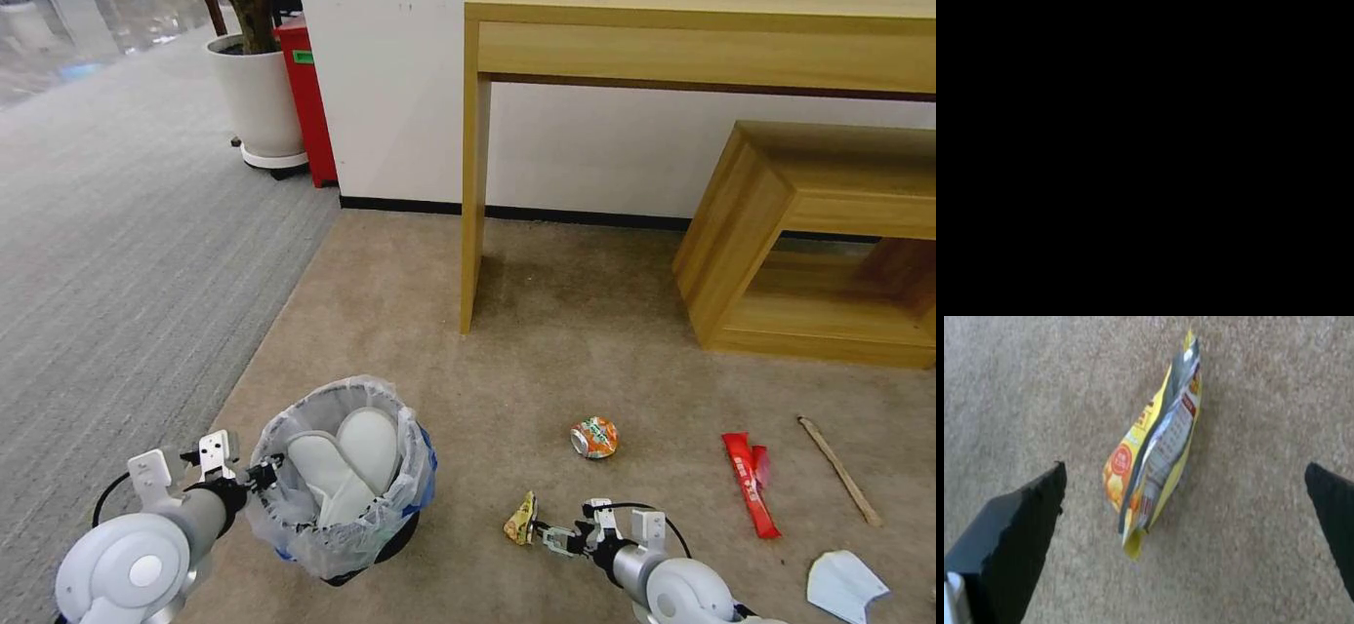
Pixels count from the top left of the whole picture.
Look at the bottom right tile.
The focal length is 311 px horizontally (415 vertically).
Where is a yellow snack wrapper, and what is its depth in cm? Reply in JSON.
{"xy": [1154, 448], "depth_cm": 17.7}
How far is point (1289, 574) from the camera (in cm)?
18.2
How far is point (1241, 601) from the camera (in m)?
0.19
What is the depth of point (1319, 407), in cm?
19.1
